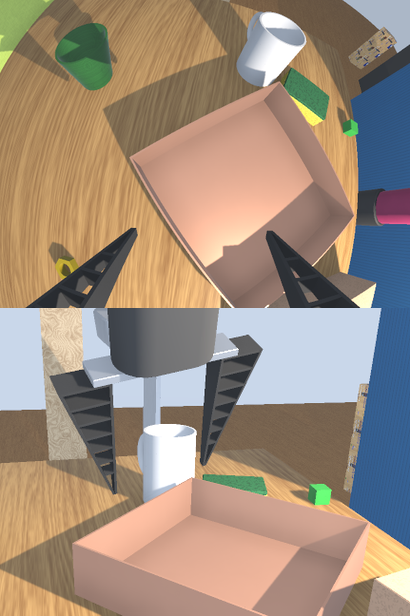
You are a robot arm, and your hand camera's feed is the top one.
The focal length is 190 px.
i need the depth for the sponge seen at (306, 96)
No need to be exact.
about 29 cm
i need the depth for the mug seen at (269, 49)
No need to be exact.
about 23 cm
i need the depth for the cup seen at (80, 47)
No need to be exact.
about 22 cm
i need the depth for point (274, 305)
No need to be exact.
about 20 cm
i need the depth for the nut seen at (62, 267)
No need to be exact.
about 19 cm
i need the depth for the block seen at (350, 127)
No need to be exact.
about 31 cm
